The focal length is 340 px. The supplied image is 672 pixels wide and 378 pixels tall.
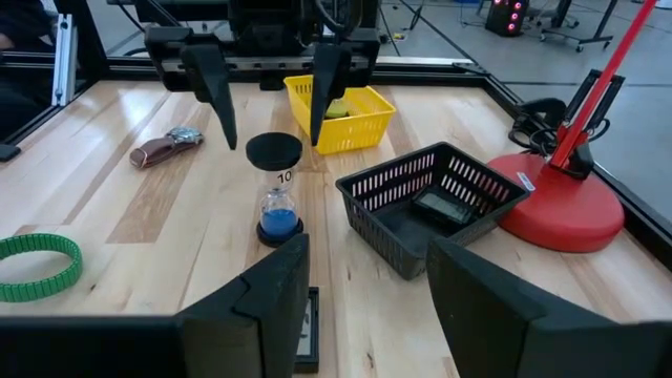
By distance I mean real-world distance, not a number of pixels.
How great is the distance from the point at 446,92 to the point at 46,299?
0.640 metres

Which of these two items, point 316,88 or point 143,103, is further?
point 143,103

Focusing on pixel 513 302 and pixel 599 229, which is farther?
pixel 599 229

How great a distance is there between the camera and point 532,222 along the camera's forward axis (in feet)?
1.111

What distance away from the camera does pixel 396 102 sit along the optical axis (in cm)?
60.1

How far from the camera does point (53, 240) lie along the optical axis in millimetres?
295

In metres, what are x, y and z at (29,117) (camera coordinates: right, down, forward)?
(-0.472, -0.115, 0.519)

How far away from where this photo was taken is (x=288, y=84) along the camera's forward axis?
499 millimetres

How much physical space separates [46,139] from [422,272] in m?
0.508

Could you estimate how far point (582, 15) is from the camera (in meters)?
4.142

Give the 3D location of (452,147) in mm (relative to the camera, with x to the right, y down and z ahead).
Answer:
(127, -49, 380)

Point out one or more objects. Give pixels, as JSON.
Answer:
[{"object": "black mesh tray", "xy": [391, 240]}]

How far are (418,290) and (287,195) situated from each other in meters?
0.145

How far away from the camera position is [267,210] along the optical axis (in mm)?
321

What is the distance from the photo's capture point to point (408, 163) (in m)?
0.368

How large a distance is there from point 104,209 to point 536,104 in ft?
2.009

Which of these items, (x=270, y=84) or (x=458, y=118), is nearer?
(x=270, y=84)

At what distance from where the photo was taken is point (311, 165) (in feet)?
1.431
